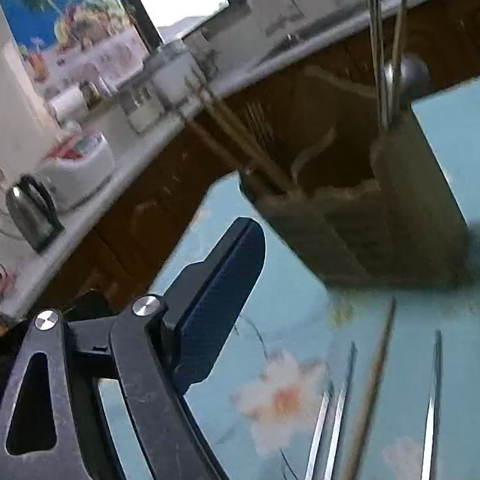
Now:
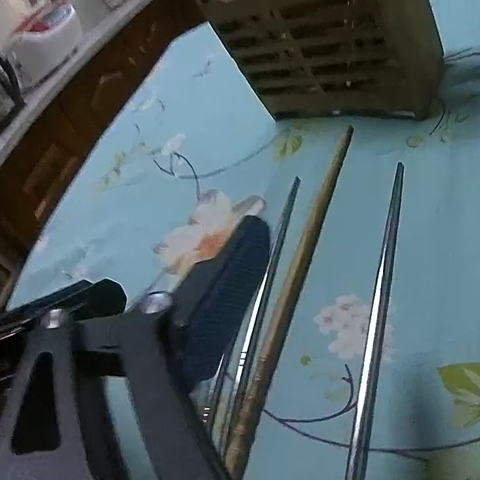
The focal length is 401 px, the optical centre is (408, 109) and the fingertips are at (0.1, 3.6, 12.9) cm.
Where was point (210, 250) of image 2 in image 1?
[284, 403]
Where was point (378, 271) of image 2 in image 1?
[427, 418]
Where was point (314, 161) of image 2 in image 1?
[366, 330]
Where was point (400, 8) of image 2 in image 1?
[426, 211]
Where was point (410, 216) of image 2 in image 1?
[449, 376]
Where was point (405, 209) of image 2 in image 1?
[446, 370]
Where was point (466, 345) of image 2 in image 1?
out of view
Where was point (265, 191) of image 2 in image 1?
[327, 355]
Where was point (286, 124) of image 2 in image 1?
[336, 292]
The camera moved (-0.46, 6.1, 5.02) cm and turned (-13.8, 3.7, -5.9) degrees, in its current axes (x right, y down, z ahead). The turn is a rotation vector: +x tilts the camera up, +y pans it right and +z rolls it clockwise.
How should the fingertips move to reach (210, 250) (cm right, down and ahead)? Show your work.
In image 1: (284, 403)
Lens distortion: too large to triangulate
Depth ≈ 21.8 cm
Right of the camera ≈ -12.4 cm
Down from the camera ≈ 8.9 cm
Offset = (right, down, depth) - fingertips = (-12.4, 8.9, 21.8) - (0.1, 3.6, 12.9) = (-12.5, 5.3, 8.9) cm
Between the fingers? no
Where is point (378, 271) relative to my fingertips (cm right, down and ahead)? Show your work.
In image 1: (427, 418)
Lens distortion: too large to triangulate
Depth ≈ 17.7 cm
Right of the camera ≈ -1.4 cm
Down from the camera ≈ 7.6 cm
Offset = (right, down, depth) - fingertips = (-1.4, 7.6, 17.7) - (0.1, 3.6, 12.9) = (-1.5, 4.0, 4.8) cm
Between the fingers? no
